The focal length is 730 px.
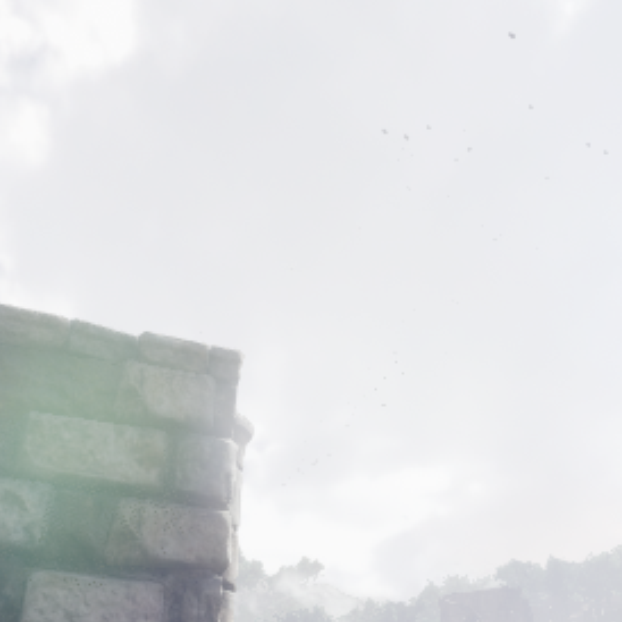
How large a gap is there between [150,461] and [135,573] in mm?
989

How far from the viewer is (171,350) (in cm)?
704

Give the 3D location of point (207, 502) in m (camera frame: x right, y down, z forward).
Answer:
(-0.92, 1.80, 6.47)

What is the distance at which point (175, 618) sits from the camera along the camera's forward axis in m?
5.87

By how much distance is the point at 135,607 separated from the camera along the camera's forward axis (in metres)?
5.75

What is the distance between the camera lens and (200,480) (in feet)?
21.2

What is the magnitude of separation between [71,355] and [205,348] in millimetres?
1196

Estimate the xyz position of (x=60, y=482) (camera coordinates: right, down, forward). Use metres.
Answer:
(-2.09, 1.51, 6.14)

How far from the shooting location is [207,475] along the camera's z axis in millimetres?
6511

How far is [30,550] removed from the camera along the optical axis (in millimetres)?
5780

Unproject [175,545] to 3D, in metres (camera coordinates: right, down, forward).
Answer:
(-1.15, 2.08, 6.11)

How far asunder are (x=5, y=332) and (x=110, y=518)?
6.14ft

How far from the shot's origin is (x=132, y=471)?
634 cm

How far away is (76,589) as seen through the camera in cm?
569

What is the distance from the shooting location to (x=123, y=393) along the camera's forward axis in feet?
21.8
